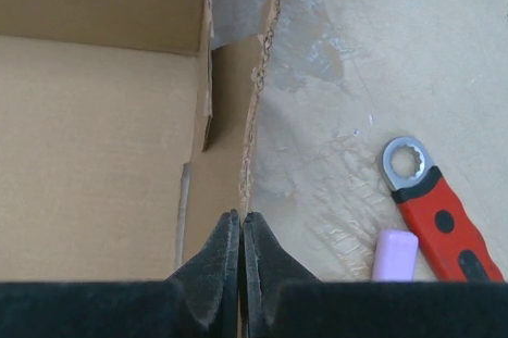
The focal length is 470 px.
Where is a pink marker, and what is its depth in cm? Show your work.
Pixel: (395, 250)
Edge pixels: (375, 253), (416, 260)
Size in the image = √((416 - 375)² + (260 - 253)²) = 42 px
Physical size ≈ 2.3 cm
Depth = focal length × physical size / size in the image = 470 × 2.3 / 42 = 25.7 cm
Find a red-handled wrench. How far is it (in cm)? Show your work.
Pixel: (453, 245)
Edge pixels: (411, 230), (460, 202)
Size in the image = √((460 - 411)² + (230 - 202)²) = 56 px
Physical size ≈ 3.5 cm
Depth = focal length × physical size / size in the image = 470 × 3.5 / 56 = 29.4 cm
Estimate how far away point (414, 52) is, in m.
0.31
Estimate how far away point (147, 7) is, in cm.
22.1
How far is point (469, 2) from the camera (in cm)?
31.9
